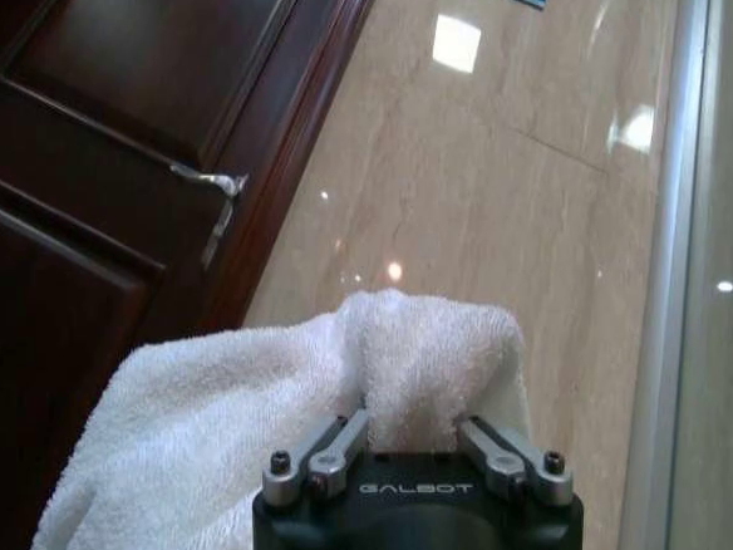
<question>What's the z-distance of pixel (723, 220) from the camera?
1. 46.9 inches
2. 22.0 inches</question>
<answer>2</answer>
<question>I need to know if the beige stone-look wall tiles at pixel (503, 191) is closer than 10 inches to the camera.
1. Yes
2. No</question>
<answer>2</answer>
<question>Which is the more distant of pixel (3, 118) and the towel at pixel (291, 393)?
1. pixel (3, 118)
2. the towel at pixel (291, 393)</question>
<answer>1</answer>
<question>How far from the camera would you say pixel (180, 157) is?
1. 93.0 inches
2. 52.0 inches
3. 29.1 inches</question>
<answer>3</answer>
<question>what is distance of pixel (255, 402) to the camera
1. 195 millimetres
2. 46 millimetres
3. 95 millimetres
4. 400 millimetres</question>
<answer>1</answer>
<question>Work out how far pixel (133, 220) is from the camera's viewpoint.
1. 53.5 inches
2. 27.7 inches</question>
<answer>2</answer>
